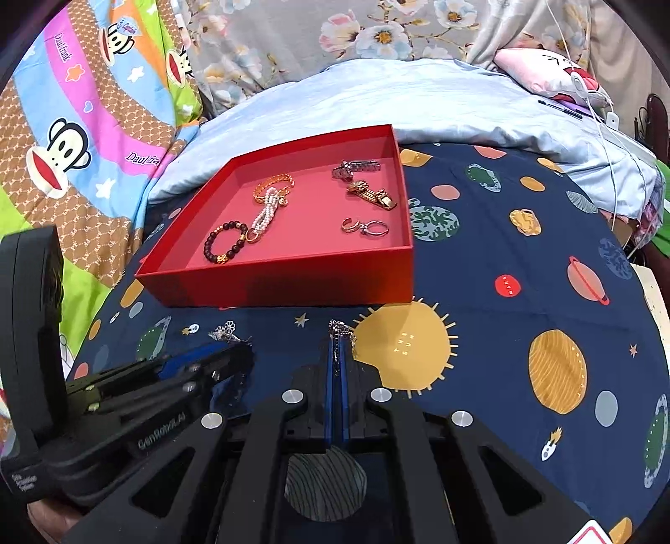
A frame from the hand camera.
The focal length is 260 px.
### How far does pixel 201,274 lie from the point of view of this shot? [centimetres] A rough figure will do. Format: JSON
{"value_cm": 17}

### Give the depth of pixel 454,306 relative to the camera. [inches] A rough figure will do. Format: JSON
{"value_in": 6}

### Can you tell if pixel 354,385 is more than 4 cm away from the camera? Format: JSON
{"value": true}

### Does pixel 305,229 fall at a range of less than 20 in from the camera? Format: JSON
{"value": true}

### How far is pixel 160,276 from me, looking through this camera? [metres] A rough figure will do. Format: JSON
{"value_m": 0.18}

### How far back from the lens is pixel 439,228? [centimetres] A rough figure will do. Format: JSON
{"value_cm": 21}

